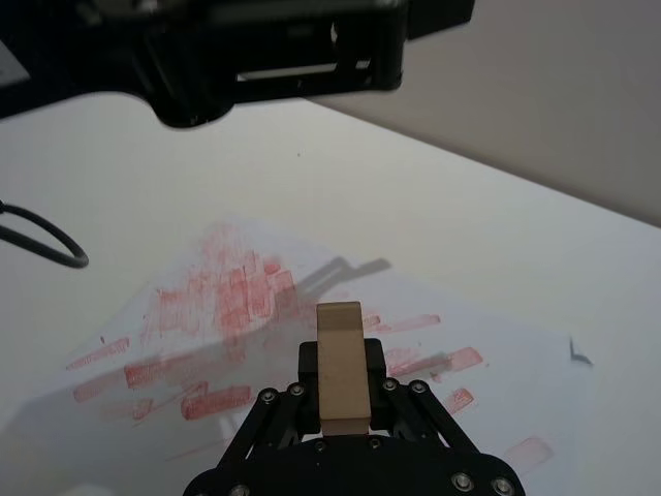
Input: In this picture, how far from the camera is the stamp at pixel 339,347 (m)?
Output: 0.151 m.
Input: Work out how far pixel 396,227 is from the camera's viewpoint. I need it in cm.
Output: About 33.0 cm from the camera.
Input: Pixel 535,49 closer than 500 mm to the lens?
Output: yes
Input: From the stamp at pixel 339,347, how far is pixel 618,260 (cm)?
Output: They're about 24.7 cm apart.
